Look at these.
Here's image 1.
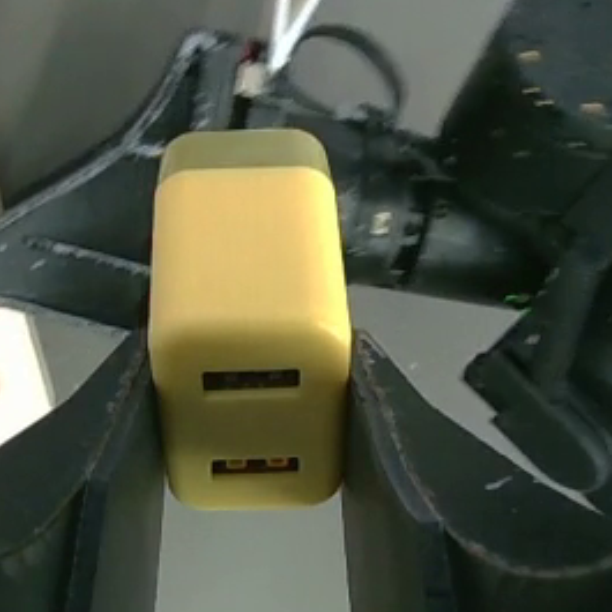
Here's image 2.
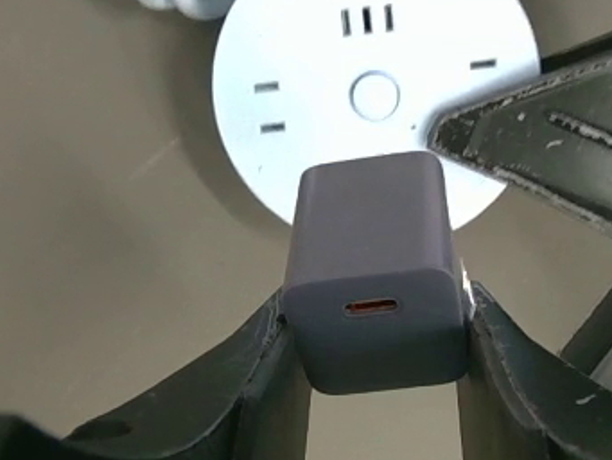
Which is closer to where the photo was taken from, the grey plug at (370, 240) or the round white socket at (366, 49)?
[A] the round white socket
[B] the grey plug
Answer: [B]
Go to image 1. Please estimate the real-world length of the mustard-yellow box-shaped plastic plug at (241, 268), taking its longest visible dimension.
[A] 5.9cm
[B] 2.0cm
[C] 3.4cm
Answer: [A]
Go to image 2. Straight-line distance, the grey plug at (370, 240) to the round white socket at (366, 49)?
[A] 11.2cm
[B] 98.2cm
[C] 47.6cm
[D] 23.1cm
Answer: [A]
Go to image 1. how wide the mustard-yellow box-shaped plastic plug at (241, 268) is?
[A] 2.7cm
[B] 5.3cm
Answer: [A]
